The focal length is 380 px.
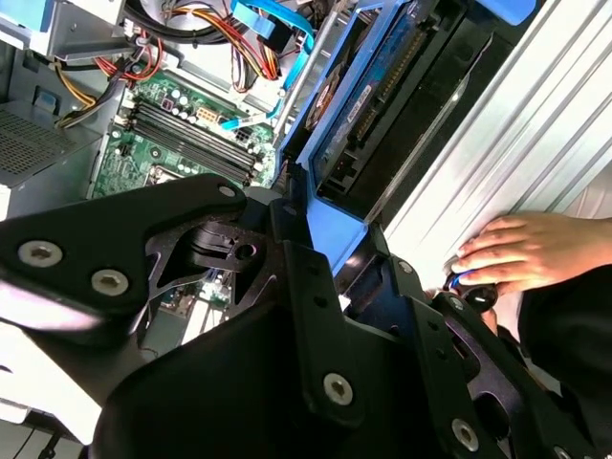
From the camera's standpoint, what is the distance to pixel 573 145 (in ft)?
1.40

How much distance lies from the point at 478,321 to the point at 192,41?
0.32 meters

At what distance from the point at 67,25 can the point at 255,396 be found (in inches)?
10.96

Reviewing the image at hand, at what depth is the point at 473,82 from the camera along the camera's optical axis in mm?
232

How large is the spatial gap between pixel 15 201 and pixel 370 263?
0.30m

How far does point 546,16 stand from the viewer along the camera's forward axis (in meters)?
0.37

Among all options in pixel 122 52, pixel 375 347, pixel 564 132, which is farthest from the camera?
pixel 564 132

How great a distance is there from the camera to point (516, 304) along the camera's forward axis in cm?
77.6

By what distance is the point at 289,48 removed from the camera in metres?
0.37

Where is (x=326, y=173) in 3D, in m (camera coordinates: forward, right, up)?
(0.150, 0.009, 0.021)

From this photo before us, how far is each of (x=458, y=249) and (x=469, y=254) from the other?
23 millimetres

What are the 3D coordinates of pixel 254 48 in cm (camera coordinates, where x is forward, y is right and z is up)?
(32.1, -4.2, 15.3)

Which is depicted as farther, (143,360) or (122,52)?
(122,52)

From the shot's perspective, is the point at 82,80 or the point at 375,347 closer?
the point at 375,347

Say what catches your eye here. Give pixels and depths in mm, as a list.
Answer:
- disk [382, 105]: 136 mm

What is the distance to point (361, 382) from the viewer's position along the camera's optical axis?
0.226 ft

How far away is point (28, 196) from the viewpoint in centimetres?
30.7

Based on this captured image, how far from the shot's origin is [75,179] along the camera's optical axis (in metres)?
0.39
